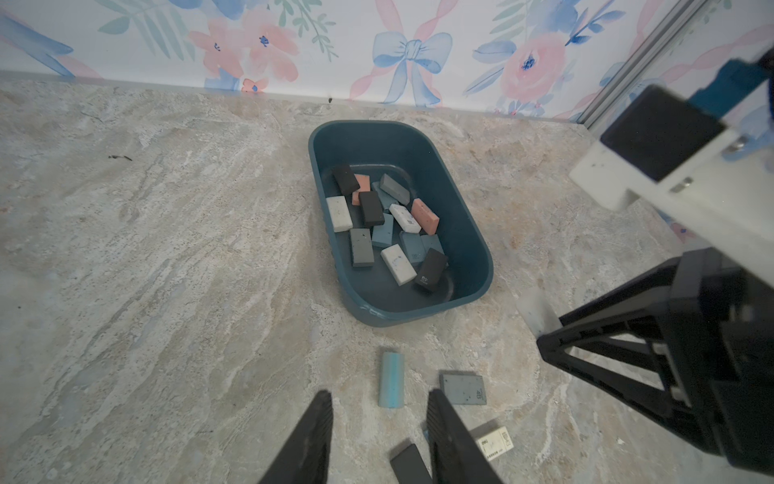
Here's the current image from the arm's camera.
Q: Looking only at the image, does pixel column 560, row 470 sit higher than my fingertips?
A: No.
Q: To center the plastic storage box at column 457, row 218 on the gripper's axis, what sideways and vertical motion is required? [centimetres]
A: 9.0 cm right and 3.1 cm down.
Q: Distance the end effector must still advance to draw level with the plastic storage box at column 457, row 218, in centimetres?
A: Approx. 24.0 cm.
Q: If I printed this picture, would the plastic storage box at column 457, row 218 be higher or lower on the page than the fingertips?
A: Higher.
